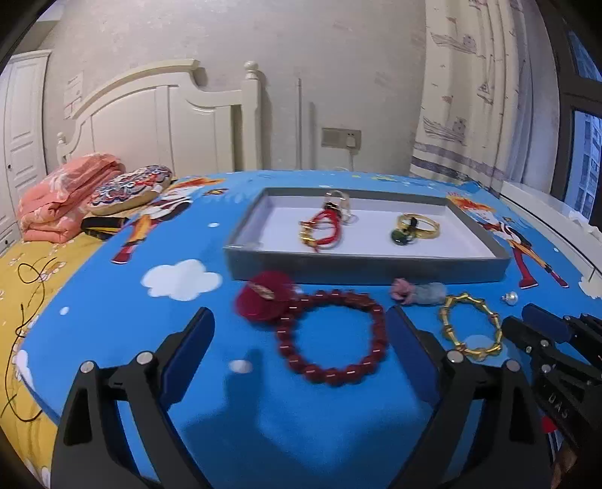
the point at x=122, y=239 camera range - 10.5 inches
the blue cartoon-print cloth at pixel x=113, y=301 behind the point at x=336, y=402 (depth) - 2.2 inches
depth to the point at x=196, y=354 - 3.4 inches
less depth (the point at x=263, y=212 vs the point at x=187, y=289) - the point at x=187, y=289
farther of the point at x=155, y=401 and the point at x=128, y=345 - the point at x=128, y=345
